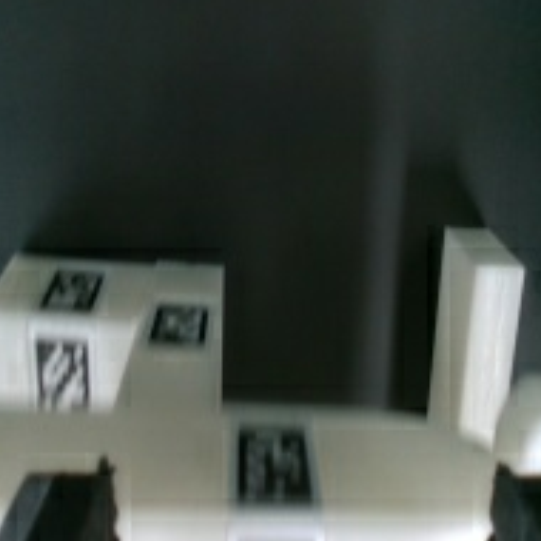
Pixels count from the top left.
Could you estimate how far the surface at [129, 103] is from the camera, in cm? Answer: 19.0 cm
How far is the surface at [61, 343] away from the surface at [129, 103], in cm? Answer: 6.1 cm
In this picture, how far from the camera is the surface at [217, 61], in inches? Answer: 7.4 in
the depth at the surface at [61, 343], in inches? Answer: 6.9 in
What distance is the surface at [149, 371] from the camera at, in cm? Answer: 15.3 cm
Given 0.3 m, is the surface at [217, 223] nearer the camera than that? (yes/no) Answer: yes
